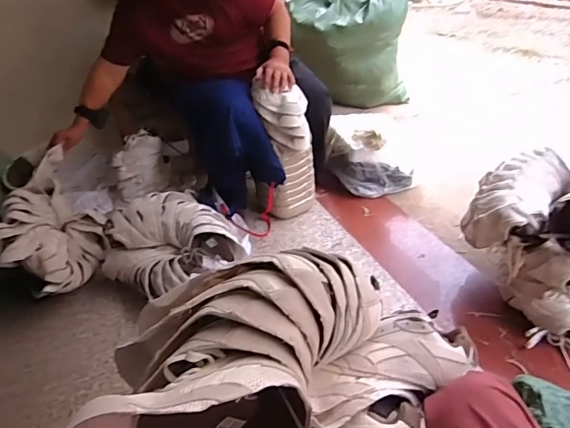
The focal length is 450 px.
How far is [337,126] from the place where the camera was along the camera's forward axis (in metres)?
1.794

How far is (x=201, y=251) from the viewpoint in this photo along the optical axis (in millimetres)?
1264

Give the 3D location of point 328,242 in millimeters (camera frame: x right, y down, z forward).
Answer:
(136, 89, 1418)

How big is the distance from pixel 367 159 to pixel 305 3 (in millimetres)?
1153

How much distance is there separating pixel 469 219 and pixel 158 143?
1144mm

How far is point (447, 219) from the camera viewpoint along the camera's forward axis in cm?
145.1

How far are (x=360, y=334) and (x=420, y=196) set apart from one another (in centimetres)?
116.4

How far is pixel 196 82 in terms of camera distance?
1574 mm

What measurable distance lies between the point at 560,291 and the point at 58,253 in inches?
49.44

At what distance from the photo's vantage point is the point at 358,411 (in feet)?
1.615

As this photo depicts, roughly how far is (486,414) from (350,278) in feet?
0.670

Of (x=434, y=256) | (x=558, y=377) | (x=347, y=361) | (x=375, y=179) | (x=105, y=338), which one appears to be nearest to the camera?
(x=347, y=361)

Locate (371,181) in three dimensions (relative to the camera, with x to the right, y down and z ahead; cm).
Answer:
(30.4, -11.4, 157.2)

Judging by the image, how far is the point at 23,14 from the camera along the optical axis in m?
2.238

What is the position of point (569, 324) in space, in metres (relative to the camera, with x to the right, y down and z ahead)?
(0.627, 0.244, 0.995)

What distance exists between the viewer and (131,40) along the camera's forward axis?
148.3 centimetres

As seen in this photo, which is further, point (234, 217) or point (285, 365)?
point (234, 217)

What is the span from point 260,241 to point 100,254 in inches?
19.81

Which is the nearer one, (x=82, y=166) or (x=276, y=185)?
(x=276, y=185)

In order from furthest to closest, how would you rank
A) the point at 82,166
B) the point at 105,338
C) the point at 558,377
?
the point at 82,166 → the point at 105,338 → the point at 558,377

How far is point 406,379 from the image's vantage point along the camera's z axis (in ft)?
1.768

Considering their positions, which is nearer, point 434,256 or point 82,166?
point 434,256

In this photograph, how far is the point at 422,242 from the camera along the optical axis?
1.378 metres
